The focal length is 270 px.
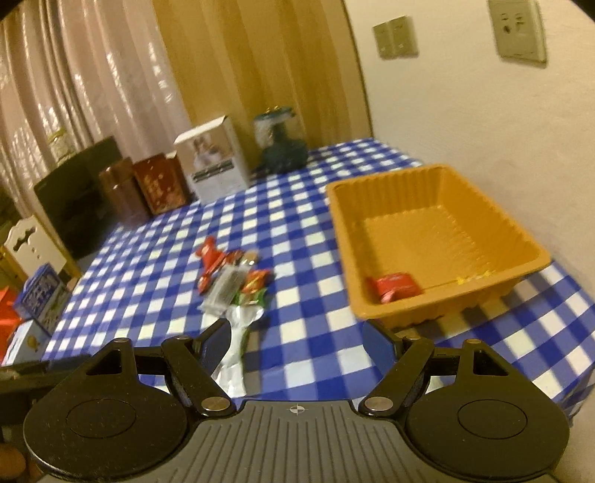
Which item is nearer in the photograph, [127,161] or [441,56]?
[441,56]

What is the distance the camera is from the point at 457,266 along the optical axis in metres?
0.305

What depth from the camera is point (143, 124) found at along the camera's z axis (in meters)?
1.321

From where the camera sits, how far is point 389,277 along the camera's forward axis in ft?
0.914

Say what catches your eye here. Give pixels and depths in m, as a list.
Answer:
- red snack packet (396, 285): 0.268 m
- grey bar (225, 288): 0.359 m
- silver wrapper (238, 334): 0.287 m
- orange tray (495, 238): 0.276 m

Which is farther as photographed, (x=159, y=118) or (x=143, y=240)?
(x=159, y=118)

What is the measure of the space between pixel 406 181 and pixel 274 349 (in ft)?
1.037

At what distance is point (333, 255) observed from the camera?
38.7 centimetres

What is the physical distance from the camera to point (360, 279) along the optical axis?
25.4 cm

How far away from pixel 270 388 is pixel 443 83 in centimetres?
52.9

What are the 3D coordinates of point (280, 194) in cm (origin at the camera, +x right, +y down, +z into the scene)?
(-3.3, -13.7, 59.9)

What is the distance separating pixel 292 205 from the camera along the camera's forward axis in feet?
1.778

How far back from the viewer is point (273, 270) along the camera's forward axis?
0.397m

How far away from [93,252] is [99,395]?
116.1cm

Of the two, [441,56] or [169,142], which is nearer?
[441,56]

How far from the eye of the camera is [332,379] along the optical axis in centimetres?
24.0

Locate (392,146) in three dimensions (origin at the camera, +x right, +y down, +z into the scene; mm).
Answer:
(260, -301, 683)

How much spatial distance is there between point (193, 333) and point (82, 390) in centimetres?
30.4
